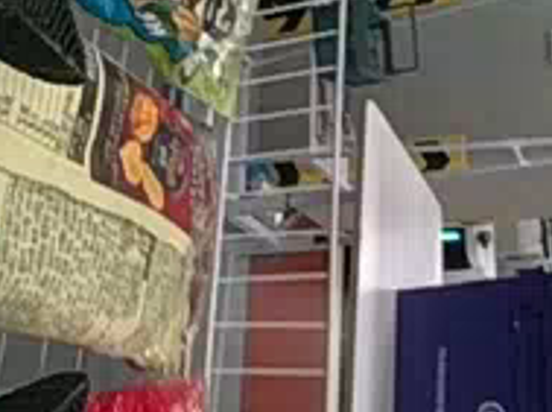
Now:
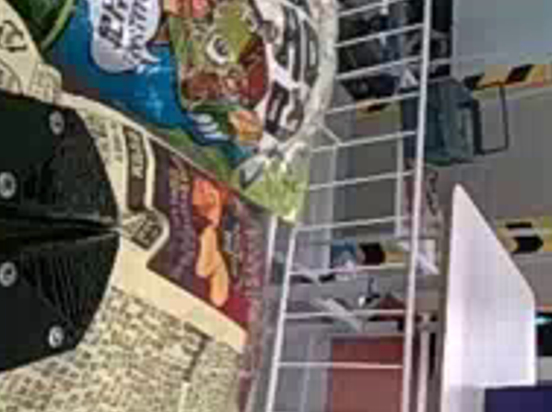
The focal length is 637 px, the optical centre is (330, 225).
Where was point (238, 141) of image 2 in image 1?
[180, 38]
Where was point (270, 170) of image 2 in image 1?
[206, 68]
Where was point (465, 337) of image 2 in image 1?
[379, 242]
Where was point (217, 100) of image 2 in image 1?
[161, 0]
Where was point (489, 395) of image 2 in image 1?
[400, 297]
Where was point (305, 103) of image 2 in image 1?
[236, 6]
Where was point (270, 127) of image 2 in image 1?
[207, 27]
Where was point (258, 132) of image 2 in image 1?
[197, 31]
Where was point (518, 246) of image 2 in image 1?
[426, 164]
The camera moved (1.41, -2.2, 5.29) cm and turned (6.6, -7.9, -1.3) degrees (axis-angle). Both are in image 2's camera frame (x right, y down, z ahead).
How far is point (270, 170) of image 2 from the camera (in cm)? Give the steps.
Match in image 1: (206, 68)
Lens distortion: small
Corrected for the turn = (206, 68) rotated by (-6.6, 7.9, 1.3) degrees = (300, 144)
Disparity in x = 300 − 270 = 30 px
Pixels from centre = 300 − 330 = -30 px
Depth = (focal length × move right − pixels from centre × move ahead) / disparity = (637 × 1.41 − (-30) × 5.29) / 30 = (898.17 − (-158.7)) / 30 = 1056.87 / 30 = 35.2 cm
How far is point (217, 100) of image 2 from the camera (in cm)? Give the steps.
Match in image 1: (161, 0)
Lens distortion: small
Corrected for the turn = (161, 0) rotated by (-6.6, 7.9, 1.3) degrees = (260, 82)
Disparity in x = 260 − 217 = 43 px
Pixels from centre = 260 − 330 = -70 px
Depth = (focal length × move right − pixels from centre × move ahead) / disparity = (637 × 1.41 − (-70) × 5.29) / 43 = (898.17 − (-370.3)) / 43 = 1268.47 / 43 = 29.5 cm
